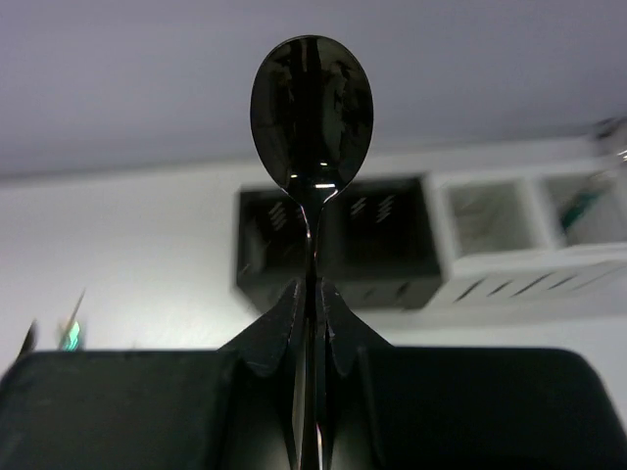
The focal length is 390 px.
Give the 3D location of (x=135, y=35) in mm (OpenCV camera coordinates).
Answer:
(-186, -211, 407)

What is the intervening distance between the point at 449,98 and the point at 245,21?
27.7 centimetres

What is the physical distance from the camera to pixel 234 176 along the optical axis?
55.8 centimetres

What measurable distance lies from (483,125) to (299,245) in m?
0.324

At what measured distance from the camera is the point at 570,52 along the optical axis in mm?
447

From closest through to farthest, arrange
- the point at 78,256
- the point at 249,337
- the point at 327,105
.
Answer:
1. the point at 249,337
2. the point at 327,105
3. the point at 78,256

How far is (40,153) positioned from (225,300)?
37.3cm

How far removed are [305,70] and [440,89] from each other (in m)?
0.429

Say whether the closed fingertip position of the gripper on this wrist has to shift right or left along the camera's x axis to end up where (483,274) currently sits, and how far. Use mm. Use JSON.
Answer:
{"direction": "right", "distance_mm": 151}

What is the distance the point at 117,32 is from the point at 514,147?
1.708 ft

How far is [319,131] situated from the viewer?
128mm

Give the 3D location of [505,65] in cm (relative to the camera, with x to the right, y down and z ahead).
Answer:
(23.5, -20.3, 46.1)

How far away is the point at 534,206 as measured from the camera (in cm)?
35.8

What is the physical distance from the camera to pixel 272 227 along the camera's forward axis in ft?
1.430

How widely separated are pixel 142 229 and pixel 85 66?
0.690 ft

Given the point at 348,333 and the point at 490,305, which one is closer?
the point at 348,333

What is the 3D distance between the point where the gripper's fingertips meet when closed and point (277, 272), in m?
0.204

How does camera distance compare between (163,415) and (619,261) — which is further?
(619,261)

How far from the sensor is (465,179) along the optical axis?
37.8cm

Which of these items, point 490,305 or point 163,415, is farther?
point 490,305

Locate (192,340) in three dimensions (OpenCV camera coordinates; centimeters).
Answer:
(-14.0, 12.8, 46.0)

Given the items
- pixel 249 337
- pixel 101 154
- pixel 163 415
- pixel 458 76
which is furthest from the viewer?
pixel 101 154

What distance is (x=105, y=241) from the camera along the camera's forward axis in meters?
0.526

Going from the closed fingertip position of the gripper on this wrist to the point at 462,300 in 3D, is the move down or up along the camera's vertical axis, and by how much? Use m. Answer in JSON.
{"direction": "down", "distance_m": 0.050}

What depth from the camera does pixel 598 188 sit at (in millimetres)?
371

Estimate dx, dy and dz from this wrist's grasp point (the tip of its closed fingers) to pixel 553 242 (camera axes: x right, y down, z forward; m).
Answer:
(0.217, -0.013, 0.193)

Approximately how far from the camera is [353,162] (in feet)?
0.438
